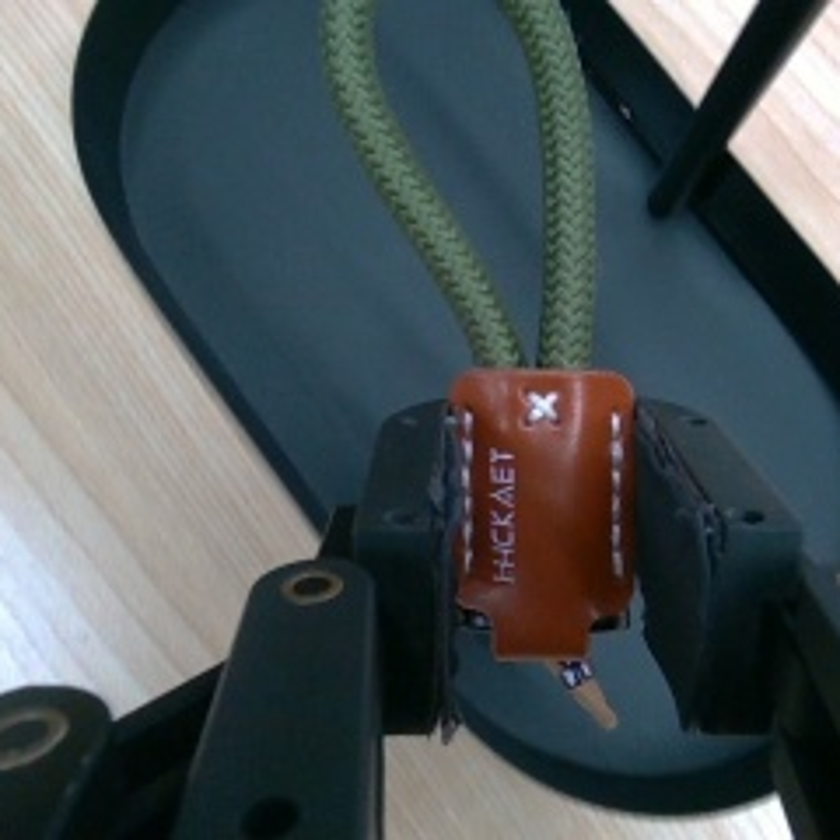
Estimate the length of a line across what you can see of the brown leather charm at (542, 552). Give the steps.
Actual span ≈ 3.5 cm
Opposite edges: (542, 372), (542, 656)
Span in the image = 656 - 372 = 284 px
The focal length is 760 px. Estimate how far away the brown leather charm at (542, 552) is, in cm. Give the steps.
Depth = focal length * actual span / span in the image = 760 * 3.5 / 284 = 9.4 cm
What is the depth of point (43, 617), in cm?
21.8
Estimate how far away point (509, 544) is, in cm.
9.5
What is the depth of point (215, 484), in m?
0.225
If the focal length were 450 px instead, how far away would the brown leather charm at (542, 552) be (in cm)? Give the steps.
Depth = focal length * actual span / span in the image = 450 * 3.5 / 284 = 5.5 cm
